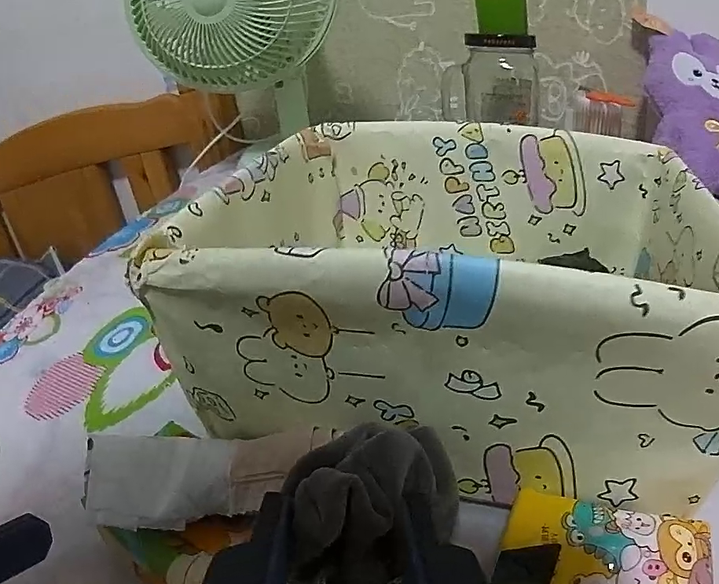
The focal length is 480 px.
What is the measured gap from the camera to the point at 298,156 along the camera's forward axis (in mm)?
244

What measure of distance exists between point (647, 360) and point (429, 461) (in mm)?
64

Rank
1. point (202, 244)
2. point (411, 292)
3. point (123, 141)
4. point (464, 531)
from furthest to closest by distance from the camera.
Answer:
point (123, 141) → point (202, 244) → point (464, 531) → point (411, 292)

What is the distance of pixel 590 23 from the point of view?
48.3 centimetres

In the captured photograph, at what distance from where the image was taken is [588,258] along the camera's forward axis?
8.60 inches

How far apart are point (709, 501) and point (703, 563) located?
0.05 meters

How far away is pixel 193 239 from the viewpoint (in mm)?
169

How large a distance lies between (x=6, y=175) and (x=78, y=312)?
828 mm

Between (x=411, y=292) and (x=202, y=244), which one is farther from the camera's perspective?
(x=202, y=244)

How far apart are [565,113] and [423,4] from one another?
22.4 cm

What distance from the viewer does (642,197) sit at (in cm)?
21.8

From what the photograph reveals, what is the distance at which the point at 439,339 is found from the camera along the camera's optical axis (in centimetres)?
12.4

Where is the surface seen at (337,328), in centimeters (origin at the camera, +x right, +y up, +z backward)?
(-0.6, -1.0, -13.2)

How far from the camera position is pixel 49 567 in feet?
0.49

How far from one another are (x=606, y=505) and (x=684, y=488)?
0.03 metres

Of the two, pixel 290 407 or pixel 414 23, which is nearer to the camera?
pixel 290 407

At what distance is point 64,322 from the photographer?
0.32m

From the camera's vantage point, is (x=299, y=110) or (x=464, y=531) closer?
(x=464, y=531)

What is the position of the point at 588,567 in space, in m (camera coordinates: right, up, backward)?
(0.068, -0.076, -0.112)

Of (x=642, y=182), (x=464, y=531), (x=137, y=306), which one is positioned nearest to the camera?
(x=464, y=531)

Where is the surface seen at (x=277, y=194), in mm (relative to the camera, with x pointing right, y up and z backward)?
(-38, 47, -225)

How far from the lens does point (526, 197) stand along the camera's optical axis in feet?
0.79

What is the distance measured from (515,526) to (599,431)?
0.125 ft
